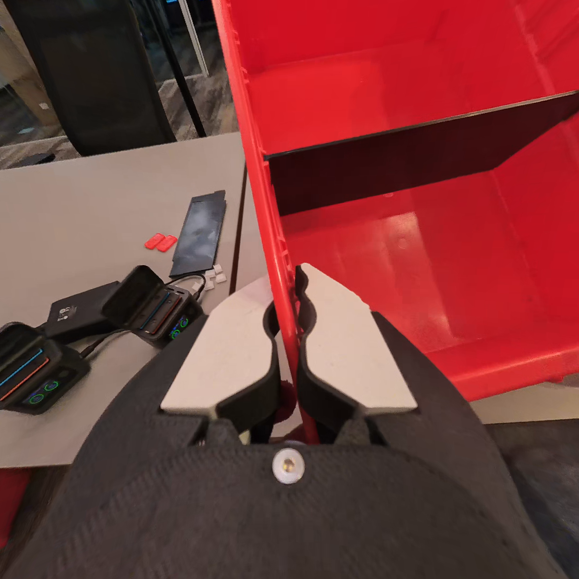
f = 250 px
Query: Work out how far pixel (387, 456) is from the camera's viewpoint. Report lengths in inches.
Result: Roughly 2.0 inches from the viewpoint.
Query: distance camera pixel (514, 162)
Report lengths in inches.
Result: Estimated at 7.6 inches.
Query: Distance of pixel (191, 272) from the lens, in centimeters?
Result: Looks like 41.8 centimeters.
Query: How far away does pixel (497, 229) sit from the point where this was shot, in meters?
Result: Maybe 0.202 meters.
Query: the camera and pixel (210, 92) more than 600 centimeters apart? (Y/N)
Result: N.
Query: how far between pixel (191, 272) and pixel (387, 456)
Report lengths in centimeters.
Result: I'd say 41.4 centimeters.
